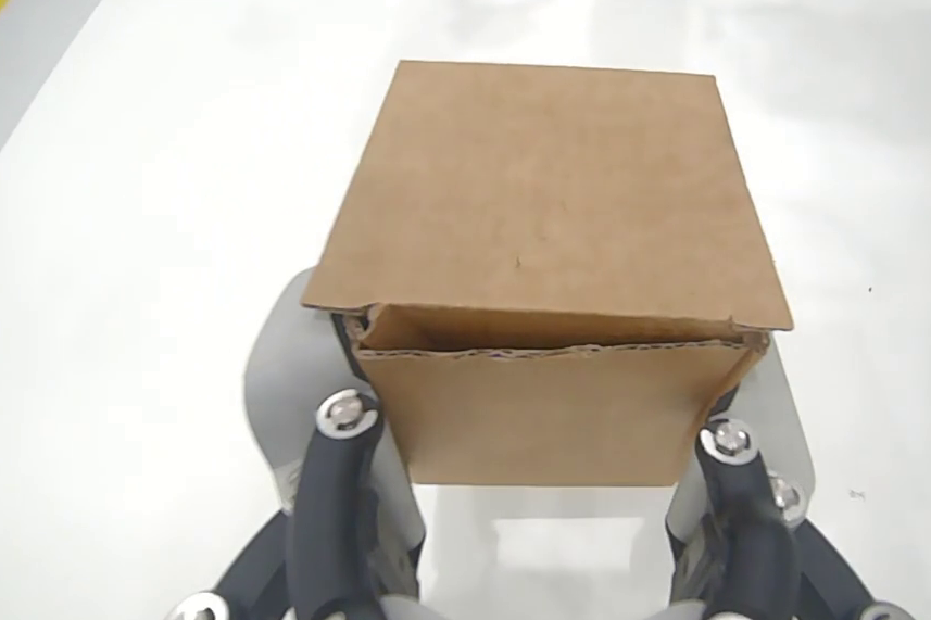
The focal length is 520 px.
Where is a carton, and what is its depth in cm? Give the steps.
Position in the image: (549, 217)
Opposite edges: (315, 268), (780, 284)
Span in the image = √((780 − 315)² + (284 − 268)²) = 465 px
Real span ≈ 8.2 cm
Depth = focal length × real span / span in the image = 520 × 8.2 / 465 = 9.2 cm
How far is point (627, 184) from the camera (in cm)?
10.6
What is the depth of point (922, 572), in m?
0.182
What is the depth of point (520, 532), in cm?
19.7
